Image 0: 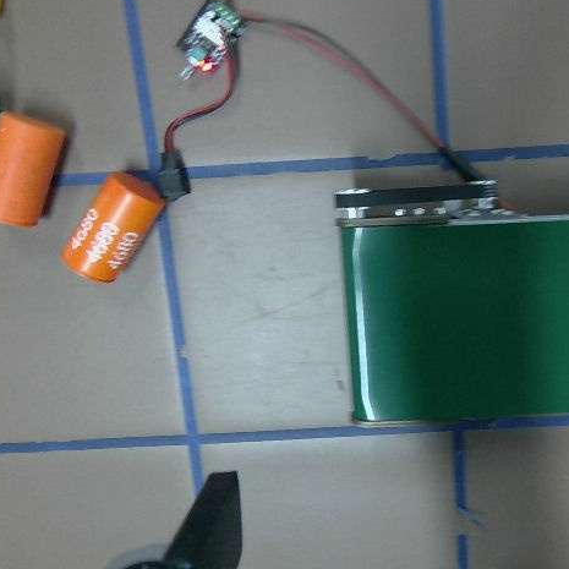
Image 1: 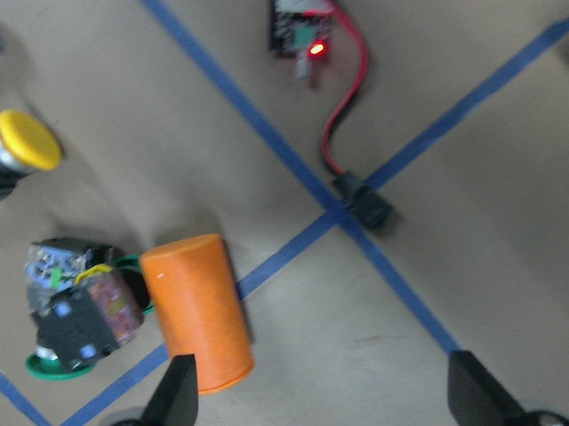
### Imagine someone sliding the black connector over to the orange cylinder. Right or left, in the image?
left

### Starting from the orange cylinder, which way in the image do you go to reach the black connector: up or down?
up

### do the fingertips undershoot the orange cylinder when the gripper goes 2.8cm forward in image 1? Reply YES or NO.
YES

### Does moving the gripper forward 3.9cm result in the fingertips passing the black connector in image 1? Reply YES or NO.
NO

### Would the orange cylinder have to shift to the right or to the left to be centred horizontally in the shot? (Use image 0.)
right

